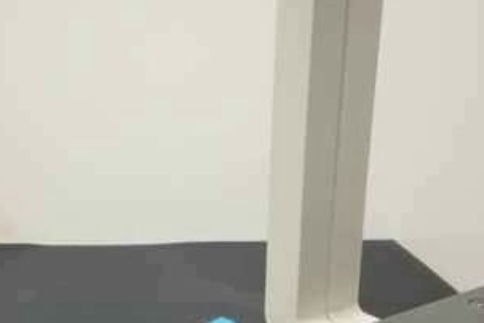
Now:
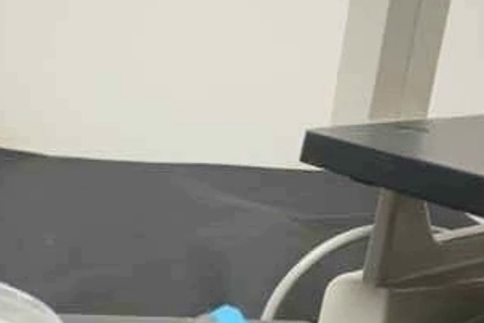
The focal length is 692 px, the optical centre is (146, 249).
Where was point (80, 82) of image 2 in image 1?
[70, 169]
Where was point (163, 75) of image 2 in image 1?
[150, 158]
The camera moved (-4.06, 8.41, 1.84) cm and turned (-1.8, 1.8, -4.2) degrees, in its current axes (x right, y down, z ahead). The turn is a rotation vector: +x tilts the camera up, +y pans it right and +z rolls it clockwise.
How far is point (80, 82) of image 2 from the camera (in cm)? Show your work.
In image 1: (70, 169)
Lens distortion: small
With the camera's turn undone = (70, 169) rotated by (1.8, -1.8, 4.2) degrees = (54, 140)
Shift in y = 140 - 82 = 58 px
Pixels from centre = 140 - 249 = -109 px
Depth = (focal length * move down - pixels from centre * move ahead) / shift = (692 * 8.41 - (-109) * 1.84) / 58 = (5819.72 - (-200.56)) / 58 = 6020.28 / 58 = 103.8 cm
